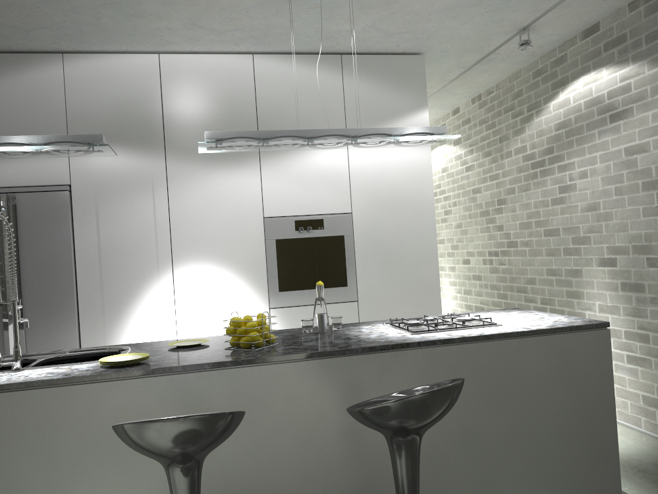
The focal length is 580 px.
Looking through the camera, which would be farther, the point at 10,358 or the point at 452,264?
the point at 452,264

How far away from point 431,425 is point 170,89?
3284mm

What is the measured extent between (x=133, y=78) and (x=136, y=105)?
20 centimetres

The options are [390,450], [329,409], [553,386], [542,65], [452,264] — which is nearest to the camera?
[390,450]

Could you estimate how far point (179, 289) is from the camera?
434cm

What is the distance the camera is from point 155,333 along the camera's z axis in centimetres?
430

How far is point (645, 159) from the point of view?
397 cm

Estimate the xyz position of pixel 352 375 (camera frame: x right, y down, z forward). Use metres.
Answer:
(0.10, 0.58, 2.65)

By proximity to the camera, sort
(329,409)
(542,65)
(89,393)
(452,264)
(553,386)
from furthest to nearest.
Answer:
(452,264)
(542,65)
(553,386)
(329,409)
(89,393)

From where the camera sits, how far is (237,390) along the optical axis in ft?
8.34

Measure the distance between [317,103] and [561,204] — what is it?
222 centimetres

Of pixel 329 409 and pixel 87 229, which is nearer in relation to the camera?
pixel 329 409

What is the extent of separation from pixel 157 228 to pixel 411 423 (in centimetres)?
286

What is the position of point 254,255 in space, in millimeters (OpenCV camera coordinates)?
(-569, 65, 4463)

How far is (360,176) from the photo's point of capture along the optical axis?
465 cm

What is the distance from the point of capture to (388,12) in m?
3.93

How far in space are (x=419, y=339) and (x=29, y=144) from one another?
2.19 metres

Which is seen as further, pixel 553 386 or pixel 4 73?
pixel 4 73

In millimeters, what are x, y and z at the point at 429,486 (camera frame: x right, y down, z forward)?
(464, 1109, 2712)

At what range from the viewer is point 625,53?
4091 mm

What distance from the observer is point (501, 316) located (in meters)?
3.43

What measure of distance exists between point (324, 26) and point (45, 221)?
2.40 meters

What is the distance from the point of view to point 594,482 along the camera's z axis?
2.89m
